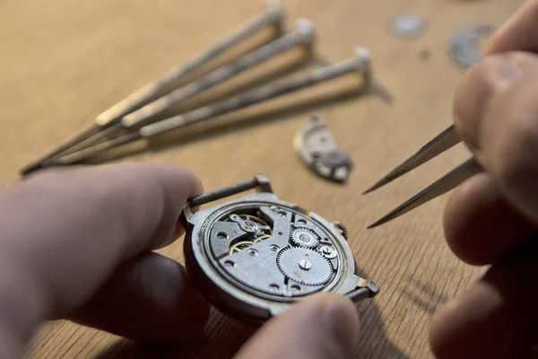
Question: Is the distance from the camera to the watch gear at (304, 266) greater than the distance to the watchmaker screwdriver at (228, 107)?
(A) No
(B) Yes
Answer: (A) No

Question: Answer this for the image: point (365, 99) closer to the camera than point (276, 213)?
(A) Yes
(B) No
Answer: (B) No

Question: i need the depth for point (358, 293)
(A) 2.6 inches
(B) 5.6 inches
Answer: (B) 5.6 inches

